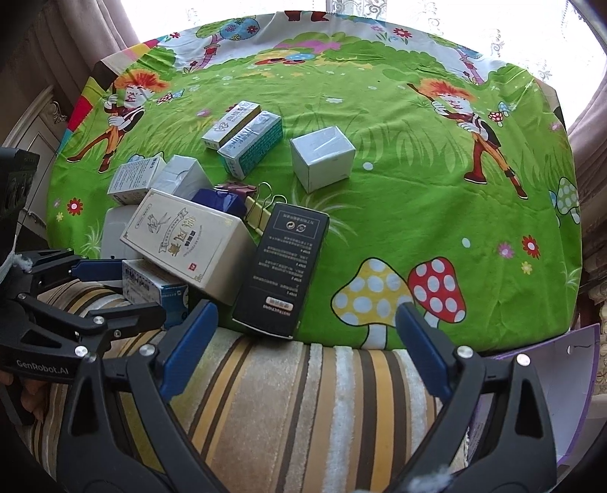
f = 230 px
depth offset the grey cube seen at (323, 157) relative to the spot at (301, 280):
37 mm
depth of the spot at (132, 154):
255 mm
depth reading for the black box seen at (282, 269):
138 mm
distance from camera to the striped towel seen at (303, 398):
96 mm
